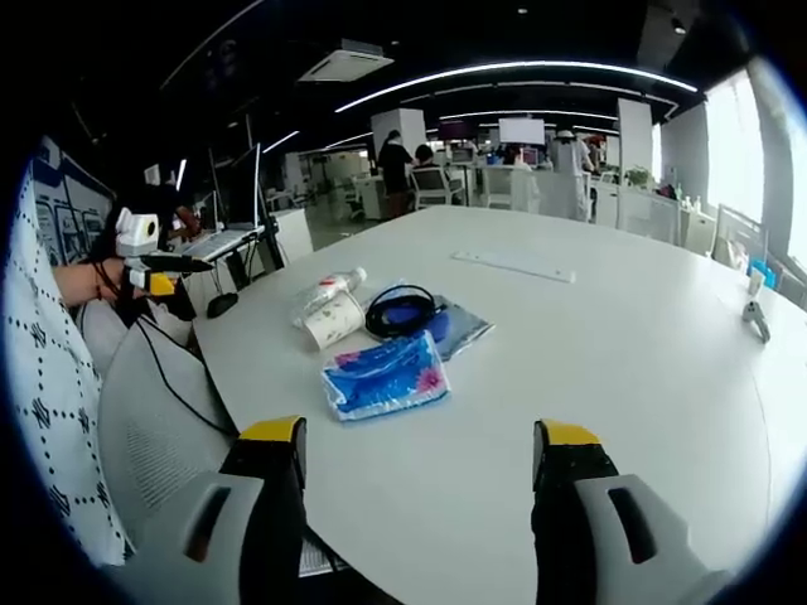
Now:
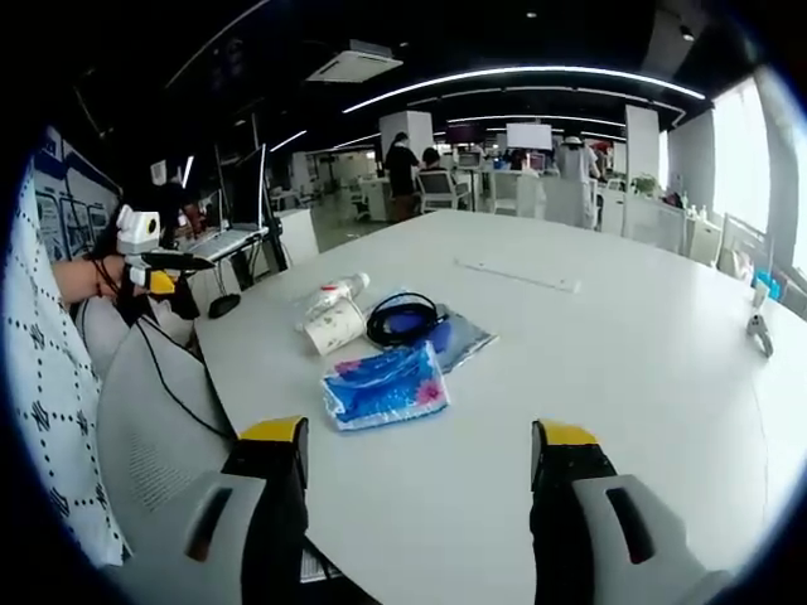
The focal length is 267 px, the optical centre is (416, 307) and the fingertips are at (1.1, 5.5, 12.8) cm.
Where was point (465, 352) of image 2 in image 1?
[464, 340]
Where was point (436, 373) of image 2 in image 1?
[436, 361]
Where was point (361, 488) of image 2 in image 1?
[364, 477]
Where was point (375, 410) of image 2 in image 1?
[376, 399]
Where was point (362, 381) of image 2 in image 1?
[362, 371]
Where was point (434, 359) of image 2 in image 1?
[433, 347]
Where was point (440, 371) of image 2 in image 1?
[439, 358]
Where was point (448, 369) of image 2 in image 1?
[447, 357]
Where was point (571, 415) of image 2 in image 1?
[571, 410]
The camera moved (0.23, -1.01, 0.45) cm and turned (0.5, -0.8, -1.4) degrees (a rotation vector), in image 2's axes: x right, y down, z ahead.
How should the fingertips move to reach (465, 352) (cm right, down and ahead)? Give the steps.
In image 1: (464, 340)
Lens distortion: small
With the camera's turn undone = (464, 340) rotated by (-0.5, 0.8, 1.4) degrees = (467, 344)
Disparity in y = 344 - 352 = -8 px, too small to triangulate
Estimated depth ≈ 34.1 cm
Right of the camera ≈ 6.5 cm
Down from the camera ≈ 5.8 cm
Offset = (right, down, depth) - fingertips = (6.5, 5.8, 34.1) - (1.1, 5.5, 12.8) = (5.4, 0.3, 21.3) cm
Between the fingers? no
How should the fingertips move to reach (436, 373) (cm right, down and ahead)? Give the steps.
In image 1: (436, 361)
Lens distortion: small
With the camera's turn undone = (436, 361) rotated by (-0.5, 0.8, 1.4) degrees = (438, 364)
Disparity in y = 364 - 373 = -9 px, too small to triangulate
Estimated depth ≈ 29.8 cm
Right of the camera ≈ 2.4 cm
Down from the camera ≈ 7.6 cm
Offset = (right, down, depth) - fingertips = (2.4, 7.6, 29.8) - (1.1, 5.5, 12.8) = (1.3, 2.1, 17.0) cm
Between the fingers? no
